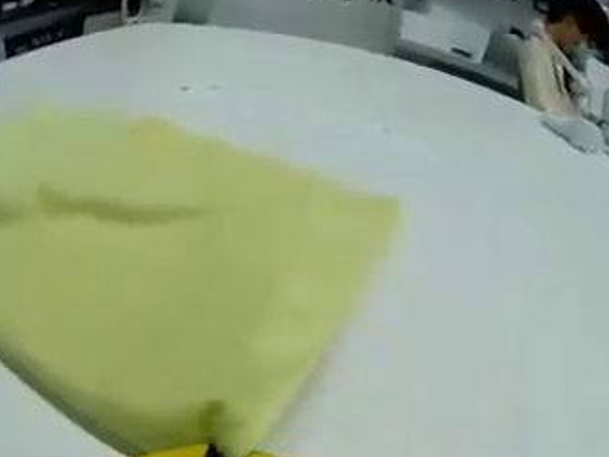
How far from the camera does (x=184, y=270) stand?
165 millimetres

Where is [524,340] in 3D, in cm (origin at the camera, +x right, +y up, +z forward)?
(12.5, -5.6, 19.2)

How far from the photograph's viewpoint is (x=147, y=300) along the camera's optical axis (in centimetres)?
14.8

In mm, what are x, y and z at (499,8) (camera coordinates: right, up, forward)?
(1298, 1356, 2017)

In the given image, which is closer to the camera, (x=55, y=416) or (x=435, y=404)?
(x=55, y=416)

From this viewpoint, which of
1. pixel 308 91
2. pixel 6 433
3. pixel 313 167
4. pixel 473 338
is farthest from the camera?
pixel 308 91

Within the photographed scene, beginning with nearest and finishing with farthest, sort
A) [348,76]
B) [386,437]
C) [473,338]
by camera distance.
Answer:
[386,437], [473,338], [348,76]

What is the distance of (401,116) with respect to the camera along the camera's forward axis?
46.4cm

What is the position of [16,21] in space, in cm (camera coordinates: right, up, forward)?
(-140.4, 115.6, 149.1)

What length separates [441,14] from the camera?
1828 millimetres

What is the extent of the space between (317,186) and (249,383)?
145 mm

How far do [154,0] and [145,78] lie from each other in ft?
7.181

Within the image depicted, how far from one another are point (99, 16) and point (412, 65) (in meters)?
2.098

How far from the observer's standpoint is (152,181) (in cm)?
20.3

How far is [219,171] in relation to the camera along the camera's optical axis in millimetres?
240

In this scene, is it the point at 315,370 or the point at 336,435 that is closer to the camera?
the point at 336,435

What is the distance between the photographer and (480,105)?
0.661 meters

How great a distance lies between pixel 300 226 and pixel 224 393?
0.345 feet

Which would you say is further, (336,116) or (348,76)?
(348,76)

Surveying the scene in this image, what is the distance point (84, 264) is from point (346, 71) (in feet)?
1.891

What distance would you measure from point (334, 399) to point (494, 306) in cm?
11.9

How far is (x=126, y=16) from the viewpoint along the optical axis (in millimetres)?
2161

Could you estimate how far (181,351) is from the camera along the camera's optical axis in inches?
5.17
